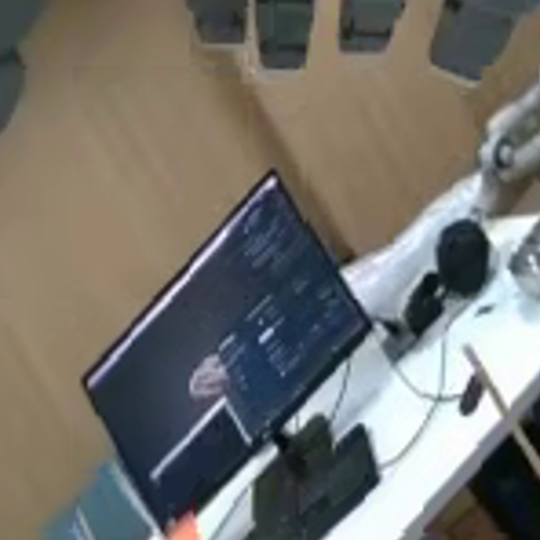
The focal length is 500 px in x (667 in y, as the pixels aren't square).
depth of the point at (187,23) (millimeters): 2696
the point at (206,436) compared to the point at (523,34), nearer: point at (206,436)
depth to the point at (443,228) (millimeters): 1075
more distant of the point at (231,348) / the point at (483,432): point at (231,348)
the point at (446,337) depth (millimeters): 971
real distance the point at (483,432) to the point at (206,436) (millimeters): 561
